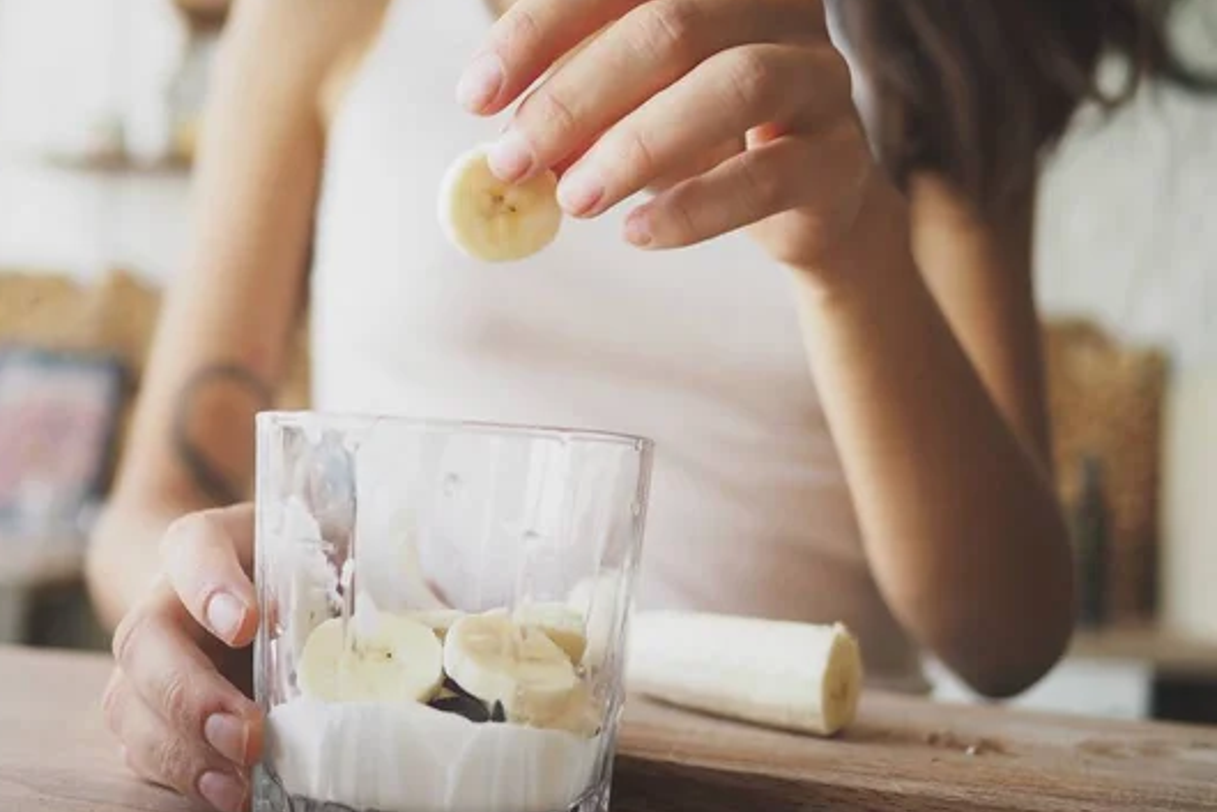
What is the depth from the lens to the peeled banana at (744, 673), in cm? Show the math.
Opposite edges: (626, 663), (862, 682)
Physical size across the view ≈ 9.8 cm
Size in the image = √((862 − 626)² + (682 − 663)²) = 237 px
Focal length ≈ 1320 px
Depth = focal length × physical size / size in the image = 1320 × 9.8 / 237 = 54.6 cm
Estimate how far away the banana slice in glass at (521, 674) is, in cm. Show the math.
Opposite edges: (449, 627), (571, 710)
Physical size across the view ≈ 4.0 cm
Size in the image = √((571 − 449)² + (710 − 627)²) = 148 px
Depth = focal length × physical size / size in the image = 1320 × 4.0 / 148 = 35.7 cm
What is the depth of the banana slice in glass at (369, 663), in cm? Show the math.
Opposite edges: (297, 663), (442, 662)
Physical size across the view ≈ 3.9 cm
Size in the image = √((442 − 297)² + (663 − 662)²) = 145 px
Depth = focal length × physical size / size in the image = 1320 × 3.9 / 145 = 35.5 cm
